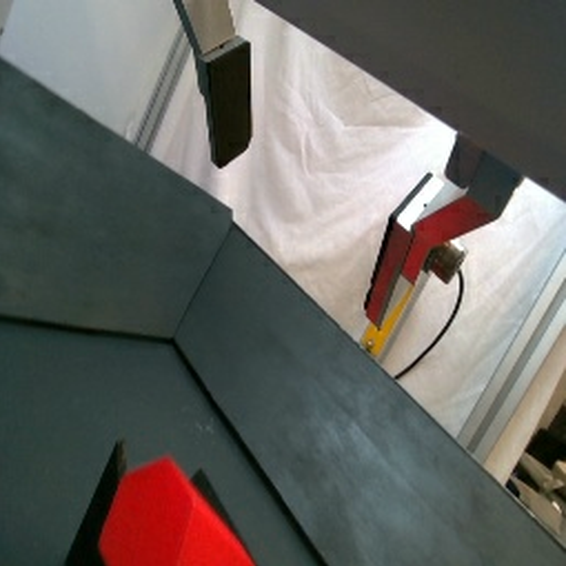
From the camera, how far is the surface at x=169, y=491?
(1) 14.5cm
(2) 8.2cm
1
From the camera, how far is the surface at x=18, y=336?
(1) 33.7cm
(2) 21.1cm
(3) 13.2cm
1
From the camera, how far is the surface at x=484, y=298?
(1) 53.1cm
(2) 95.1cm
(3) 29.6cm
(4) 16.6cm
1
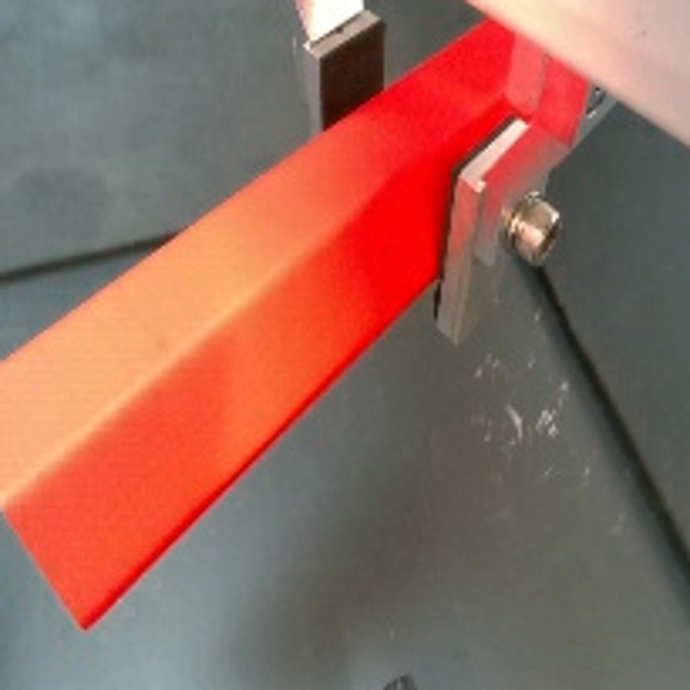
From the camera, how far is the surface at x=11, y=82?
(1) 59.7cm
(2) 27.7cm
2
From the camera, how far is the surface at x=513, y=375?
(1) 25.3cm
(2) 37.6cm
1
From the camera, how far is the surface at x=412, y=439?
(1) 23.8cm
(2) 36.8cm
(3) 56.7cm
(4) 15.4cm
1
